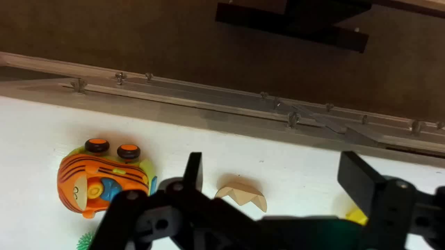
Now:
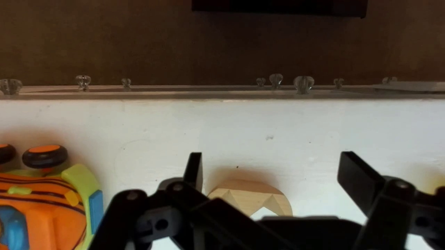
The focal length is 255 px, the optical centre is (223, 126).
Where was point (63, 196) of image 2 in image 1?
[141, 178]
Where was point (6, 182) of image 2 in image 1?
[110, 165]
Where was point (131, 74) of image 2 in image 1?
[154, 66]
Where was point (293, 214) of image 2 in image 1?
[268, 208]
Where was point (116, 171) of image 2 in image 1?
[165, 165]
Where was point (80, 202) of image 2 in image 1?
[147, 182]
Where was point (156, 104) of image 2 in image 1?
[197, 131]
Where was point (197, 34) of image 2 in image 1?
[216, 41]
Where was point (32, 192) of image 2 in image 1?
[126, 173]
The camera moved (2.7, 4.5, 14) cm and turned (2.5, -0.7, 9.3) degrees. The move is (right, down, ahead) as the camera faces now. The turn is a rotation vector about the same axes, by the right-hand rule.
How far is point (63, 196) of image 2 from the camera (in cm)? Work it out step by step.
In image 1: (141, 178)
Lens distortion: small
Corrected for the turn = (141, 178) rotated by (-2.5, 0.7, -9.3) degrees = (154, 202)
Shift in x = 154 - 63 = 91 px
Pixels from centre = 154 - 223 = -69 px
Depth = (focal length * move right - pixels from centre * move ahead) / shift = (255 * 2.7 - (-69) * 14) / 91 = (688.5 - (-966)) / 91 = 1654.5 / 91 = 18.2 cm
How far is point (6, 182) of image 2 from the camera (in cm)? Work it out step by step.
In image 1: (110, 165)
Lens distortion: small
Corrected for the turn = (110, 165) rotated by (-2.5, 0.7, -9.3) degrees = (121, 194)
Shift in x = 121 - 6 = 115 px
Pixels from centre = 121 - 223 = -102 px
Depth = (focal length * move right - pixels from centre * move ahead) / shift = (255 * 2.7 - (-102) * 14) / 115 = (688.5 - (-1428)) / 115 = 2116.5 / 115 = 18.4 cm
